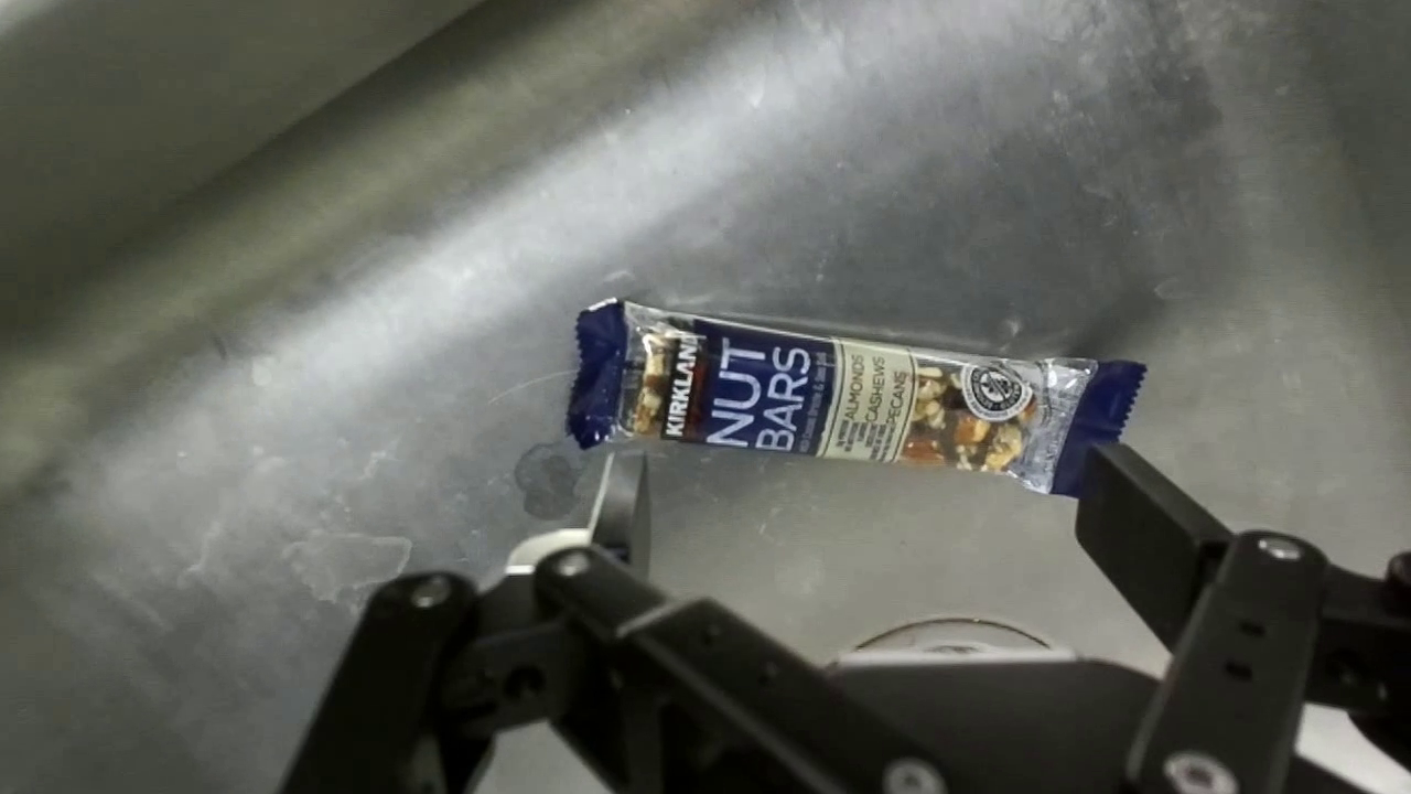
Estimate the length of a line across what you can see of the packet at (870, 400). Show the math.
Physical size ≈ 16.1 cm
Endpoints: (578, 371), (1123, 426)
Apparent size = √((1123 − 578)² + (426 − 371)²) = 548 px
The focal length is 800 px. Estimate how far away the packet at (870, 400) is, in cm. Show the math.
Depth = focal length × physical size / apparent size = 800 × 16.1 / 548 = 23.5 cm
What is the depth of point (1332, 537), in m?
0.268
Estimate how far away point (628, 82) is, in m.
0.211
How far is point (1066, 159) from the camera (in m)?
0.226
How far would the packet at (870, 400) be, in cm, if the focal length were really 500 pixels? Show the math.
Depth = focal length × physical size / apparent size = 500 × 16.1 / 548 = 14.7 cm
